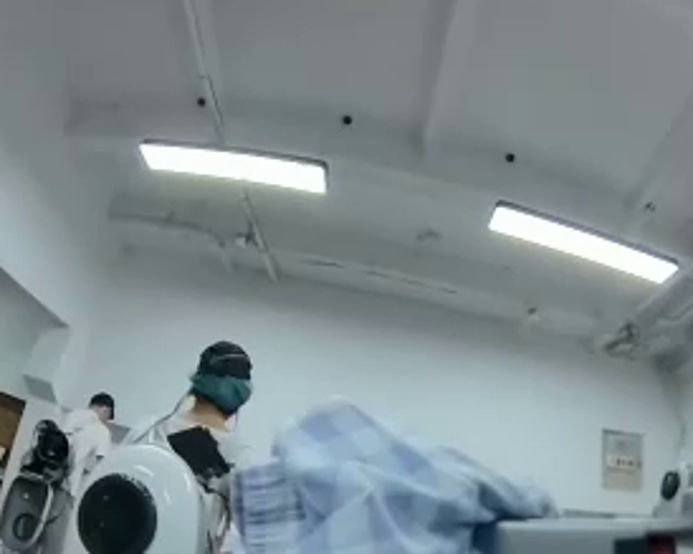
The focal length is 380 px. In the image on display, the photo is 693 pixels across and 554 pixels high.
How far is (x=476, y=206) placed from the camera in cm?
245.0

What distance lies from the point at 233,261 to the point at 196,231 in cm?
44.8

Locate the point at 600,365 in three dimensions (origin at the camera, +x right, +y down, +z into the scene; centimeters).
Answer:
(233.1, 76.1, 293.2)

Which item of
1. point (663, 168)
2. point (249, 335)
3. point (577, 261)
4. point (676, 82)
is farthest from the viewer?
point (249, 335)

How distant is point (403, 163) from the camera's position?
2.50 meters

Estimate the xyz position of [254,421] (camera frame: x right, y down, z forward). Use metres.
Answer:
(-0.783, 1.111, 3.017)

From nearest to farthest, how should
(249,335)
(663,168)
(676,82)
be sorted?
(676,82)
(663,168)
(249,335)

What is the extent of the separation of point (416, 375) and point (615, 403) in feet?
6.22

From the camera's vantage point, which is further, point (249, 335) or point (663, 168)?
point (249, 335)

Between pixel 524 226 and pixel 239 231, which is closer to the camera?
pixel 524 226

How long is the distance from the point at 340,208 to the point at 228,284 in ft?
4.37

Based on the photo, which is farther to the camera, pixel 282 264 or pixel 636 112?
pixel 282 264

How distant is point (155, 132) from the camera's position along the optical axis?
3.02 m

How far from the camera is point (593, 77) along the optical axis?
1.79 meters

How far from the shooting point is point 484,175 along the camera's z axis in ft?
7.95

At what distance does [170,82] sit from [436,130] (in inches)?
73.94

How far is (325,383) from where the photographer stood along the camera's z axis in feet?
10.23

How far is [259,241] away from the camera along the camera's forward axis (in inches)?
124.64

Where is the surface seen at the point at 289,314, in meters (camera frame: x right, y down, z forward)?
(-0.505, 0.324, 3.489)

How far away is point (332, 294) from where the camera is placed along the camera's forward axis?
11.690ft

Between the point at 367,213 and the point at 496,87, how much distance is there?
52.66 inches

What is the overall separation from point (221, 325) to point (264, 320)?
1.270ft

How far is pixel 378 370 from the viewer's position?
123.10 inches
